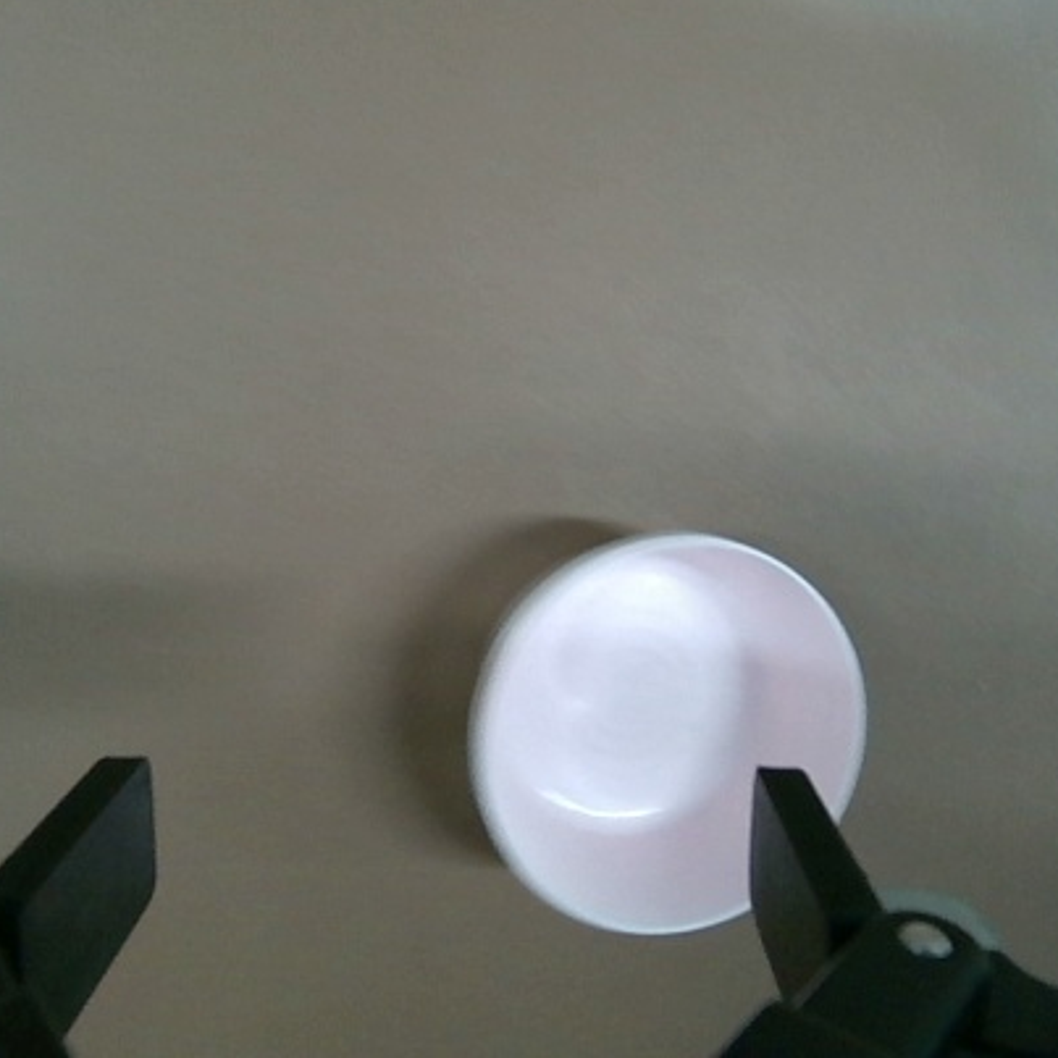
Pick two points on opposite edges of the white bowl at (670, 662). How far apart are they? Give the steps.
Actual size ~ 12.0 cm
Opposite edges: (517, 874), (802, 581)
Apparent size = sqrt((802 - 517)**2 + (874 - 581)**2) = 409 px
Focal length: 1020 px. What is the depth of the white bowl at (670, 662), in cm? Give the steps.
Depth = focal length * actual size / apparent size = 1020 * 12.0 / 409 = 29.9 cm
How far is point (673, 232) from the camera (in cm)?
32.9
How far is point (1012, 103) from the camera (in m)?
0.36
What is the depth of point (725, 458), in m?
0.34
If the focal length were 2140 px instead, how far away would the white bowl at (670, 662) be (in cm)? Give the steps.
Depth = focal length * actual size / apparent size = 2140 * 12.0 / 409 = 62.8 cm
